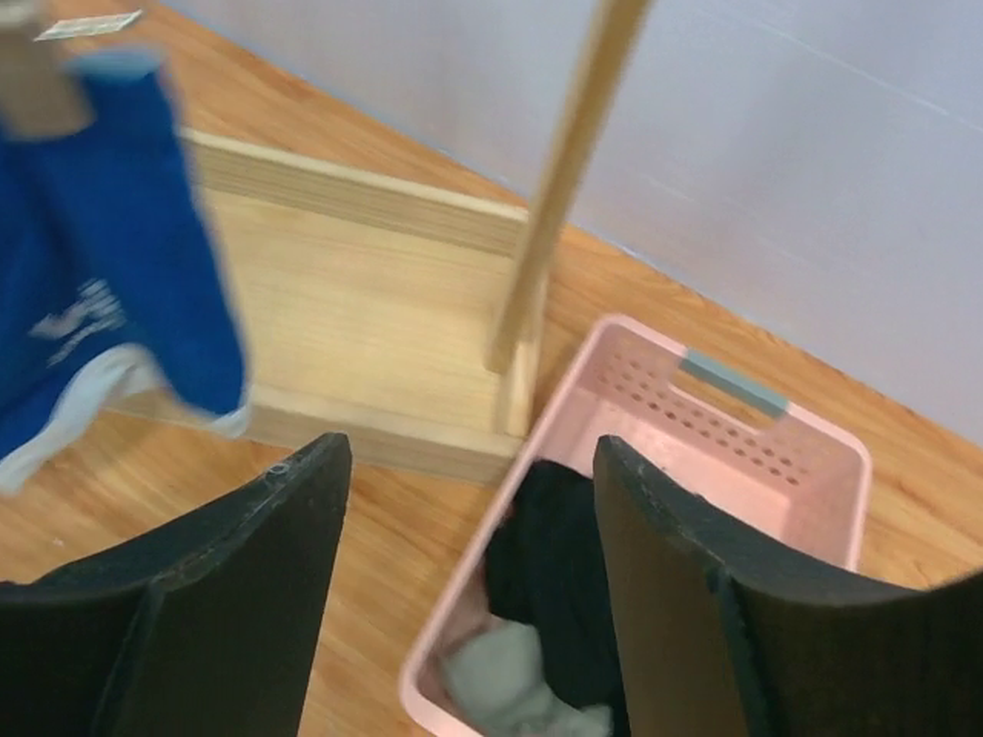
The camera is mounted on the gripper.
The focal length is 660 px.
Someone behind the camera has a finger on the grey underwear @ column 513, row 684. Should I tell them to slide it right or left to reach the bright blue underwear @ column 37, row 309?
left
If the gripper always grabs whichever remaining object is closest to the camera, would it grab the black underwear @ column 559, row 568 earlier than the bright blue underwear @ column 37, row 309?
no
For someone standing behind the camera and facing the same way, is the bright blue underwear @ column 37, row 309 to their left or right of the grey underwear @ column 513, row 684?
left
